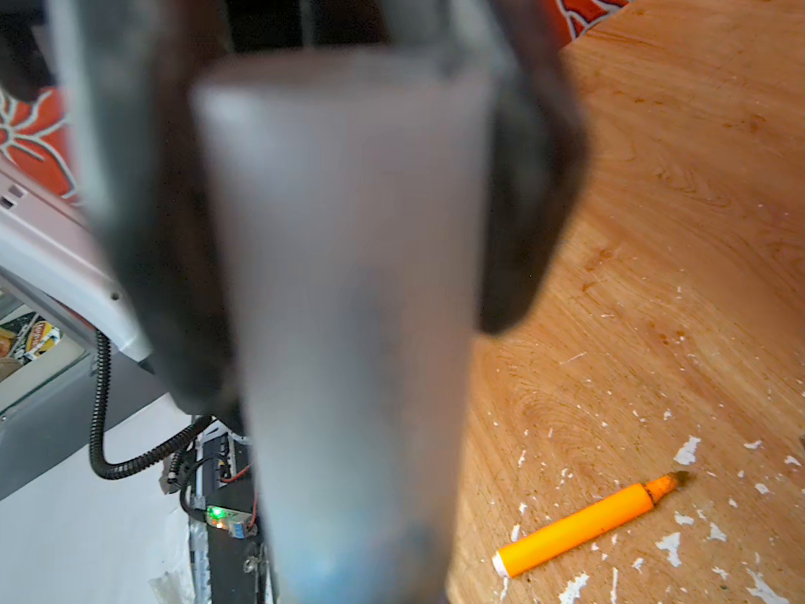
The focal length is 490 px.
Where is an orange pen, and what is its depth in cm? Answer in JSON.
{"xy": [620, 508], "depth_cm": 28.8}
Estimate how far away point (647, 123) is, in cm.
49.3
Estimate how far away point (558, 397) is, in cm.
36.0
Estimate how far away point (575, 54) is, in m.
0.630
